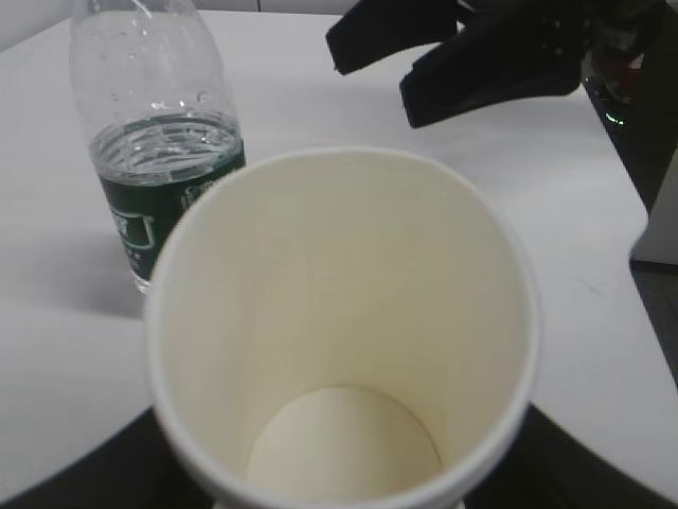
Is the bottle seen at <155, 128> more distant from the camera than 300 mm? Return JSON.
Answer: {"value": false}
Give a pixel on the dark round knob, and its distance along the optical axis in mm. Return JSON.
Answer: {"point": null, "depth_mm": null}
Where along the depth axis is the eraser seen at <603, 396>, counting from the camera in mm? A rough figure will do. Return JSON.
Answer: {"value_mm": null}
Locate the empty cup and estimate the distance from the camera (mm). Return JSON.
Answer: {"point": [344, 329], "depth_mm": 142}
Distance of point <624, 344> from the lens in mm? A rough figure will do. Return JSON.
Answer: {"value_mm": 237}
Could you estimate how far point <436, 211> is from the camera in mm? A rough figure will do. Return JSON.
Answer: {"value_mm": 107}
